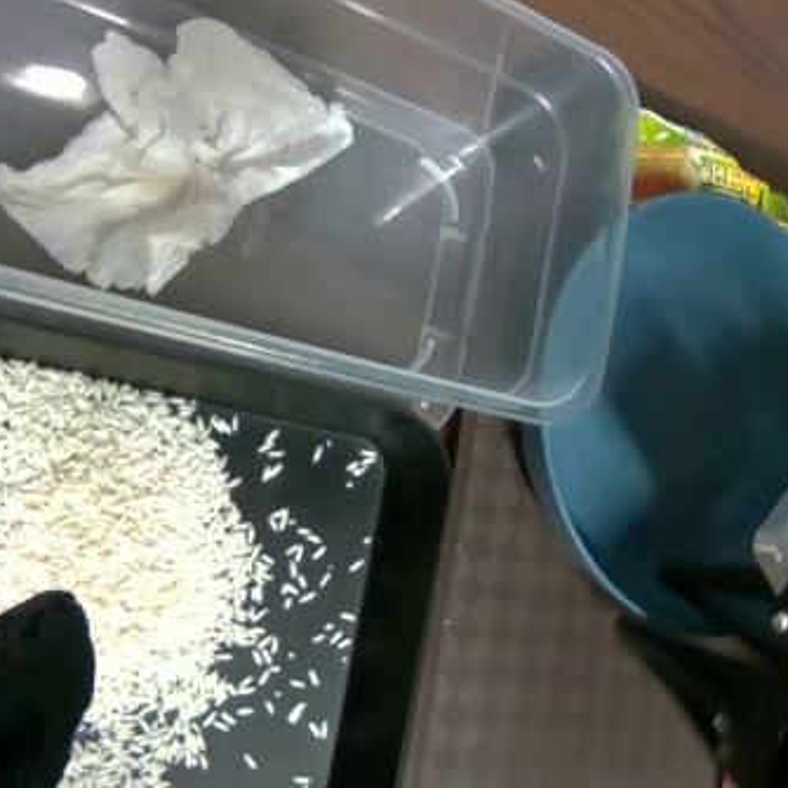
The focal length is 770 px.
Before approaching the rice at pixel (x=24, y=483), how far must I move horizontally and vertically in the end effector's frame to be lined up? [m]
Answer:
left: 0.143, down: 0.078
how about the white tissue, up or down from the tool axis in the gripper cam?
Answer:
up
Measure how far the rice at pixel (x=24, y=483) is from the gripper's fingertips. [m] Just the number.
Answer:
0.217
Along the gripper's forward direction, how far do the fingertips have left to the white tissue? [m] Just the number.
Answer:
0.210
